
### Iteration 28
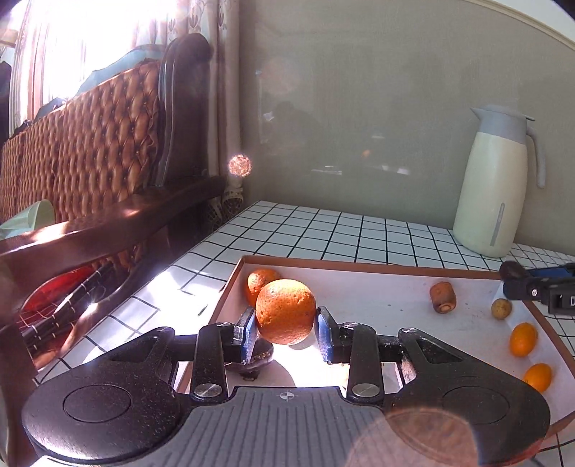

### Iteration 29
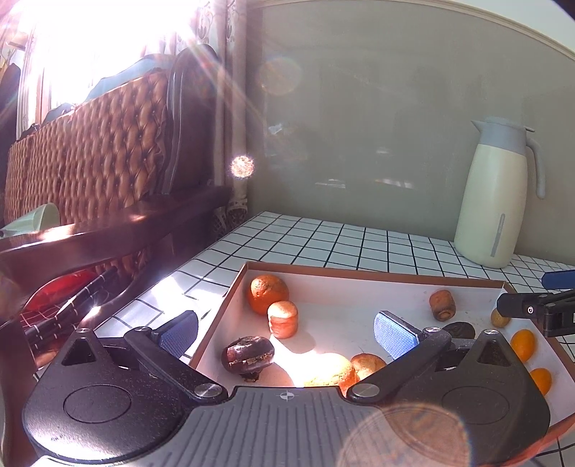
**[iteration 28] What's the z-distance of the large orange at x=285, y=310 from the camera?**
around 13.5cm

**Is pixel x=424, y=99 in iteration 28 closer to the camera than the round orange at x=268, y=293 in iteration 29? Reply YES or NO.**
NO

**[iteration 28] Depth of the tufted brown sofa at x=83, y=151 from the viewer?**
around 50.9cm

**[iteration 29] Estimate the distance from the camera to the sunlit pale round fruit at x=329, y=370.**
around 17.6cm

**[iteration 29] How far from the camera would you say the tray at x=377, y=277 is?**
around 28.2cm

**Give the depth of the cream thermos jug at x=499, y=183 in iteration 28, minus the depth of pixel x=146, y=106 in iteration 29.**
-12.2cm

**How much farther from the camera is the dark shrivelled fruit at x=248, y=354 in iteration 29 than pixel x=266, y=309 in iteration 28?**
5.1cm

